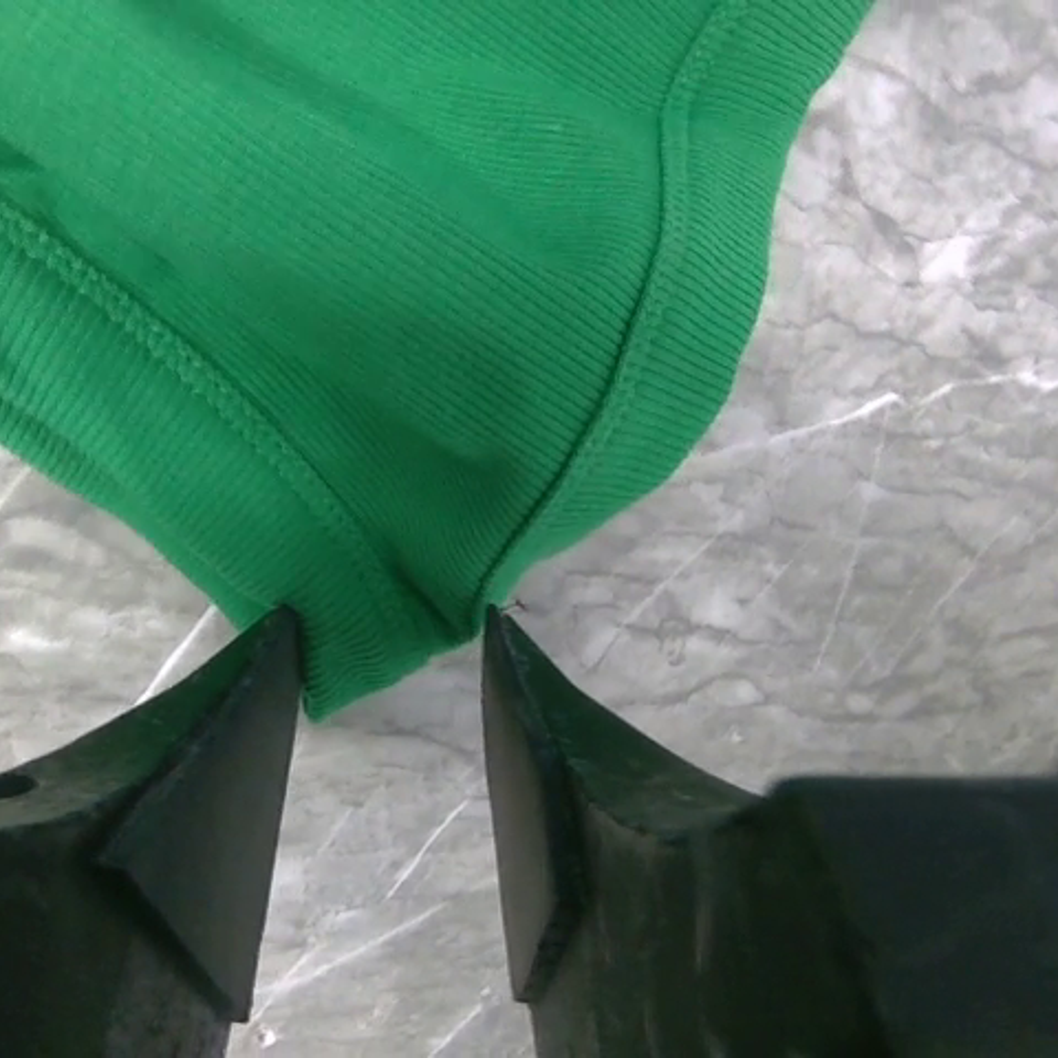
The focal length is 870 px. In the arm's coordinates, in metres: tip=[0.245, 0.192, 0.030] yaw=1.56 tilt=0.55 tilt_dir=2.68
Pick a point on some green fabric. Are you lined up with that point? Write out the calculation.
Green fabric: pixel (353, 292)
Spot straight below the gripper: (373, 601)
Offset right in the picture ≈ -0.002 m
Offset up in the picture ≈ 0.056 m
Picture right, in the arm's axes = (cos(yaw), sin(yaw)) = (cos(1.56), sin(1.56)) = (0.011, 1.000)
Picture up, in the arm's axes = (-sin(yaw), cos(yaw)) = (-1.000, 0.011)
Move = offset right × picture right + offset up × picture up = -0.002 × (0.011, 1.000) + 0.056 × (-1.000, 0.011) = (-0.056, -0.001) m
Goal = tip + move = (0.245, 0.192) + (-0.056, -0.001) = (0.189, 0.191) m
Distance to move = √((-0.056)² + (-0.001)²) = 0.056 m
Lined up (within 0.02 m)? 0.056 ≥ 0.02, so no
